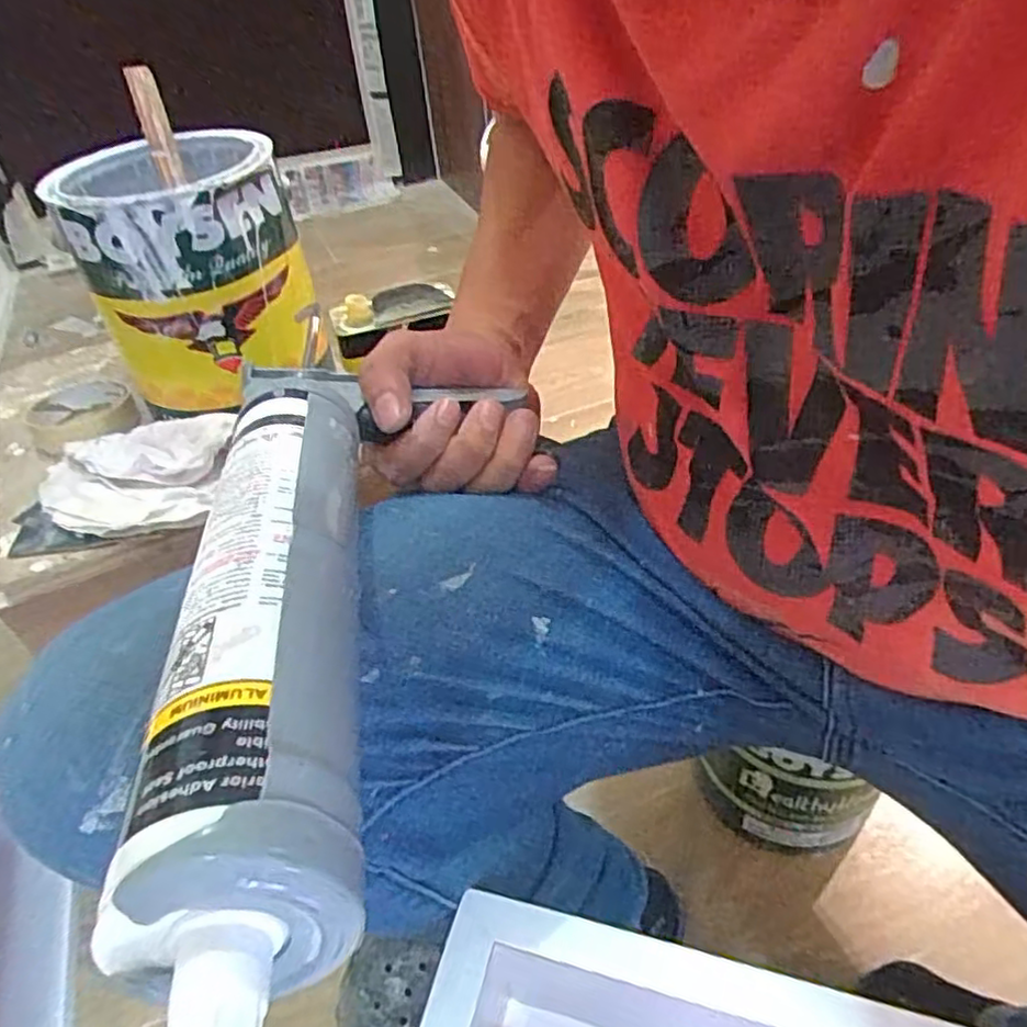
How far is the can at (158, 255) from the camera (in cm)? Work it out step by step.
Edges: (142, 140), (223, 411)
Physical span ≈ 22.5 cm
Span in pixels = √((223 − 142)² + (411 − 140)²) = 283 px
Focal length ≈ 740 px
Distance = focal length × physical span ÷ span in pixels = 740 × 22.5 ÷ 283 = 58.8 cm
